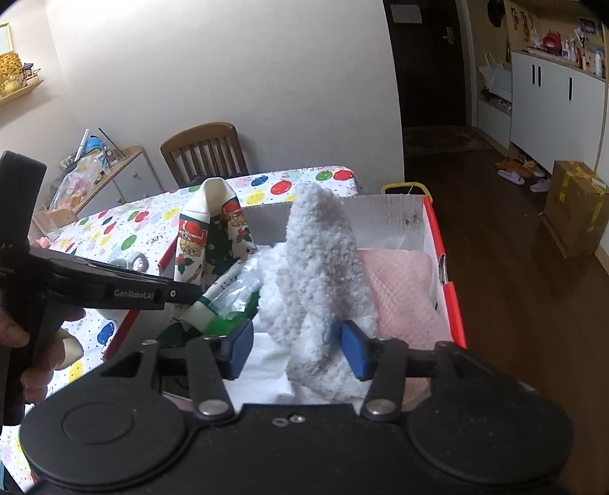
Q: Compare the depth of point 270,383 and point 310,79. Which is farther?
1. point 310,79 2. point 270,383
A: 1
Q: How far into the scene is point 416,39, counting from the camera?
1. 520 cm 2. 186 cm 3. 311 cm 4. 111 cm
A: 2
Q: Estimate the camera's range to point 528,261.
1. 55 cm 2. 109 cm
A: 2
Q: Depth to point 214,101, please.
1. 110 cm 2. 69 cm
A: 1
Q: From where this photo was taken, how far away is point 310,106?
1. 110 cm 2. 1133 cm 3. 240 cm 4. 521 cm
A: 1
